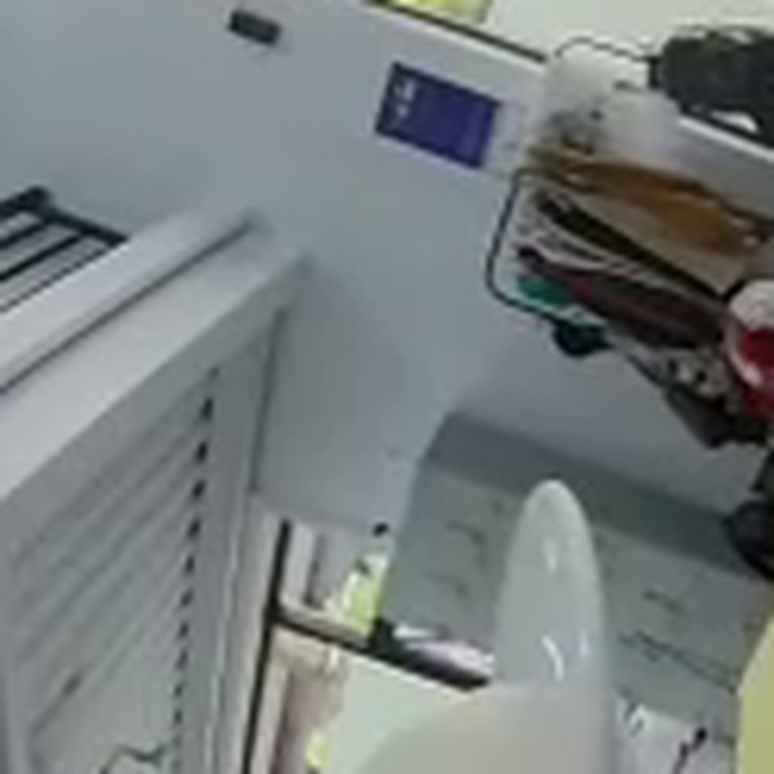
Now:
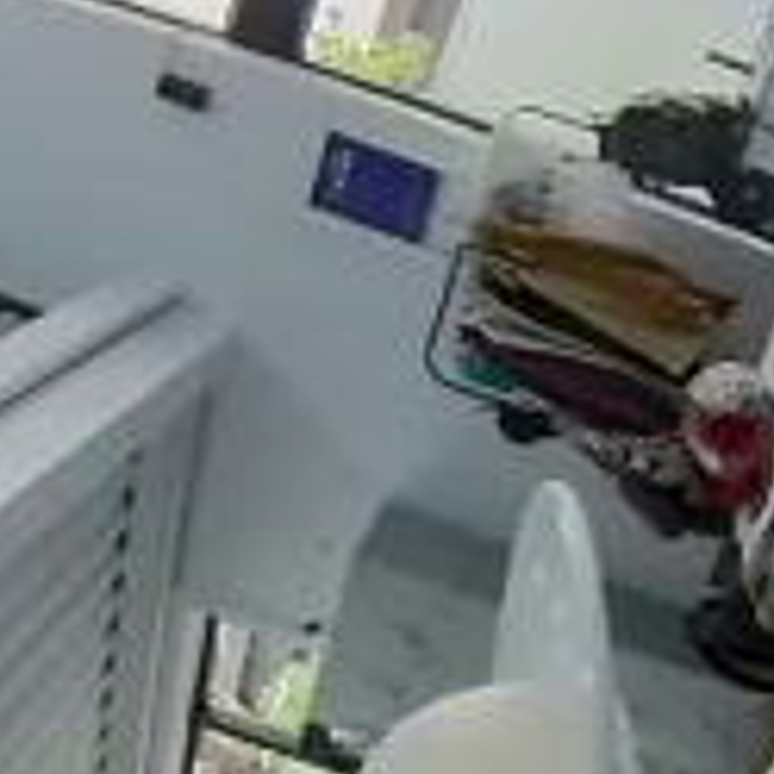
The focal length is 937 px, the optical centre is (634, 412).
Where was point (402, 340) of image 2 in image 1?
[464, 260]
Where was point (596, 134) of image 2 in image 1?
[645, 63]
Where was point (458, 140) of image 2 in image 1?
[516, 70]
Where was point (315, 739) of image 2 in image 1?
[381, 635]
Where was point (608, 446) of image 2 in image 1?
[656, 359]
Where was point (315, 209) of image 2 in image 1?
[380, 136]
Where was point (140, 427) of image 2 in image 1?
[216, 347]
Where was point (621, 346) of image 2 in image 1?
[668, 265]
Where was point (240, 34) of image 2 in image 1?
out of view
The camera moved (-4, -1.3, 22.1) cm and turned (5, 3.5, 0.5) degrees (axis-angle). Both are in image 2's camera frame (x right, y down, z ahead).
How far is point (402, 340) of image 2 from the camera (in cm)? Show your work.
Match in image 1: (464, 260)
Lens distortion: small
Corrected for the turn = (464, 260) rotated by (-5, -3.5, -0.5) degrees = (405, 343)
Parallax in x = 405 − 402 = 3 px, too small to triangulate
Depth by eye ≈ 363.9 cm
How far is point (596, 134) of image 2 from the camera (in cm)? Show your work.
Match in image 1: (645, 63)
Lens distortion: too large to triangulate
Depth by eye ≈ 311.3 cm
